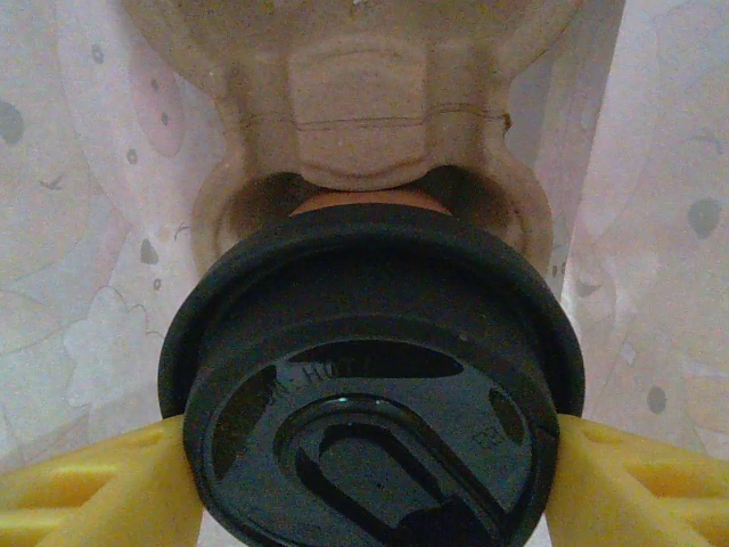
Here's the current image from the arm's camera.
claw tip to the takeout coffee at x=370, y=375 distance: 3.0 centimeters.
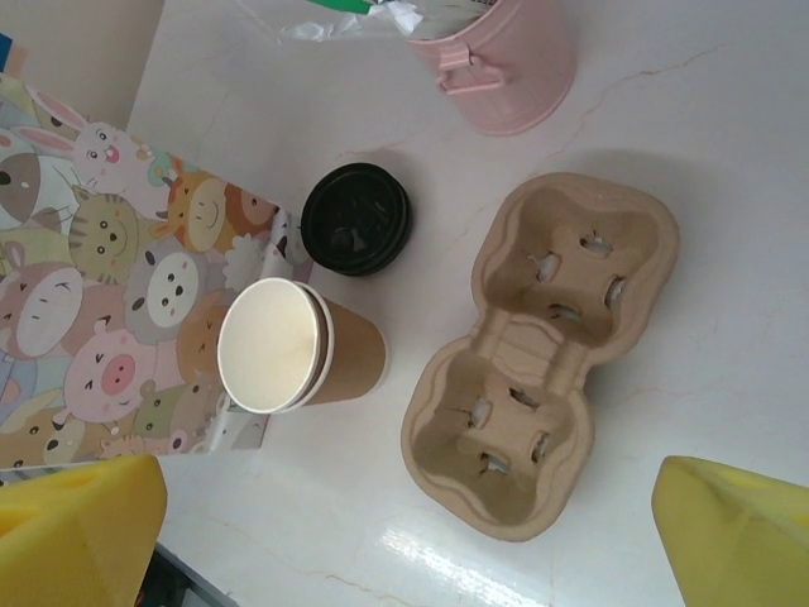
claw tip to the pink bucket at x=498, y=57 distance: 27.7 centimeters.
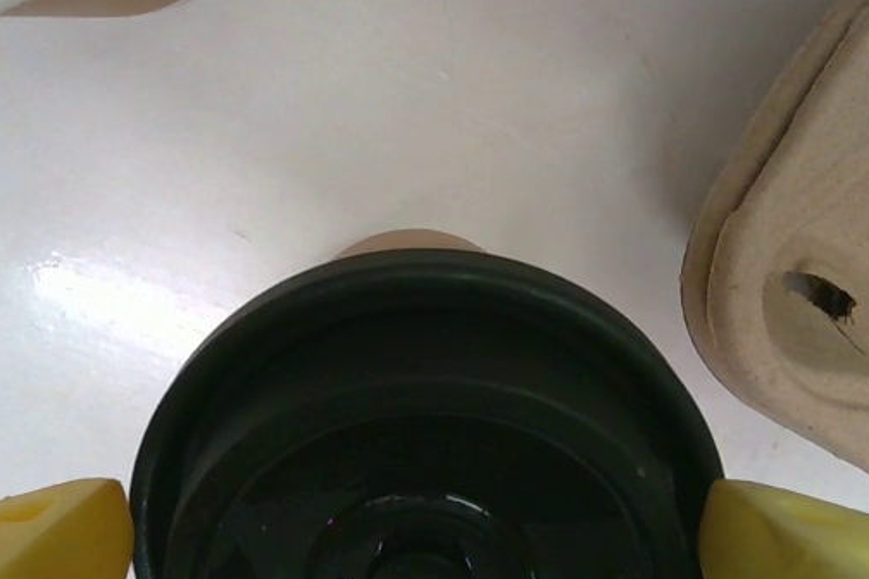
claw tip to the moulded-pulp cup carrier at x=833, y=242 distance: 13.9 centimeters.
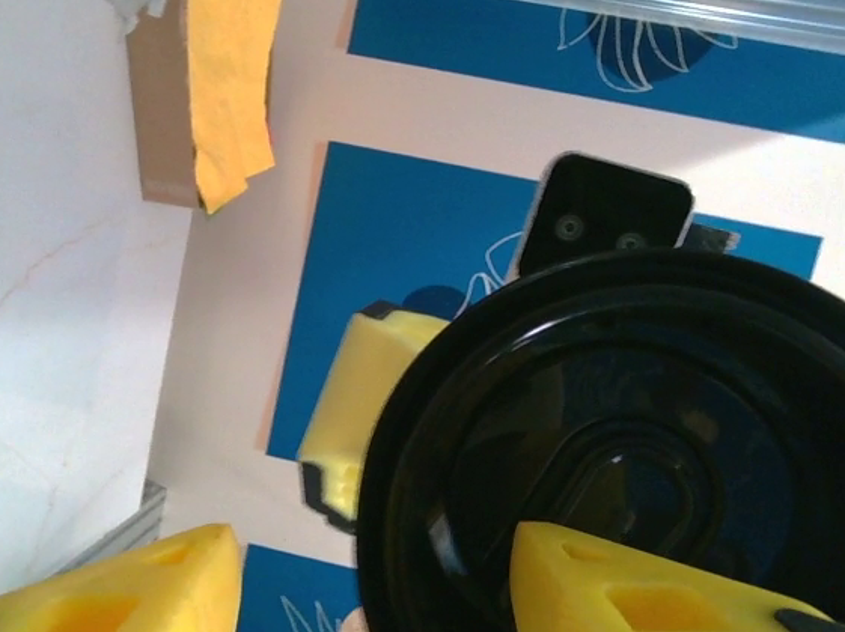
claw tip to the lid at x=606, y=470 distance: 4.2 centimeters.
